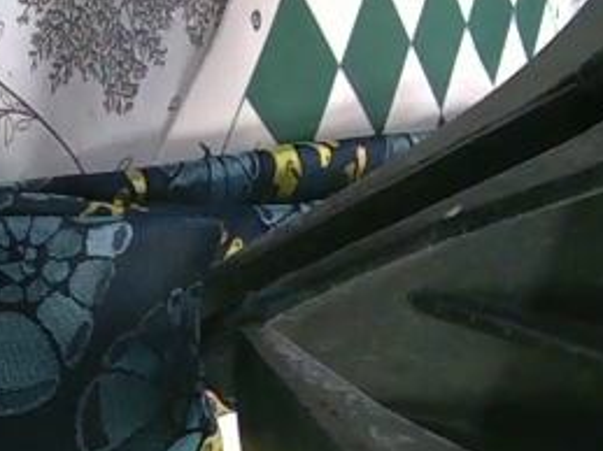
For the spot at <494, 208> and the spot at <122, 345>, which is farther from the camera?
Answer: The spot at <494, 208>
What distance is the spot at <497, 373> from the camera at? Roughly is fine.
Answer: 7 inches
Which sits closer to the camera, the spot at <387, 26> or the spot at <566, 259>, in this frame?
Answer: The spot at <566, 259>
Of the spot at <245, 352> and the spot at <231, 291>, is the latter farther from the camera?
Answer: Yes
